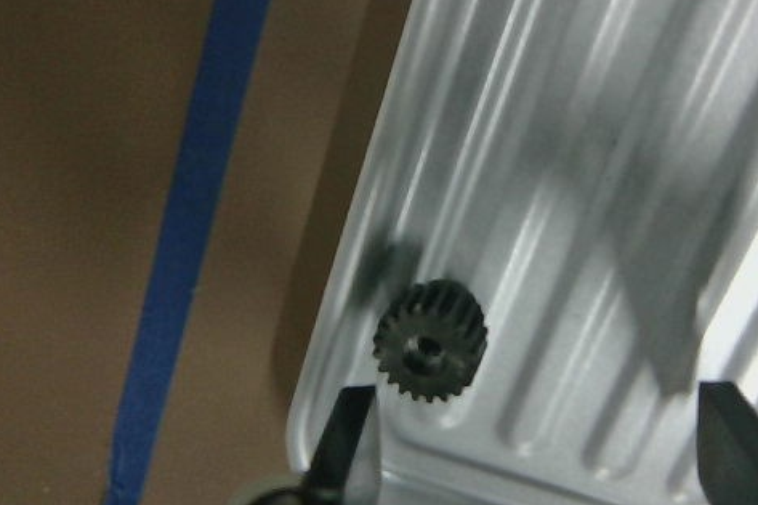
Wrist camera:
Input: Where is the small black bearing gear relative to my fingertips, in my own frame?
[A] 1 inch right, 1 inch up and 1 inch back
[B] 1 inch left, 1 inch up and 1 inch back
[C] 1 inch right, 1 inch down and 1 inch back
[D] 1 inch left, 1 inch down and 1 inch back
Output: B
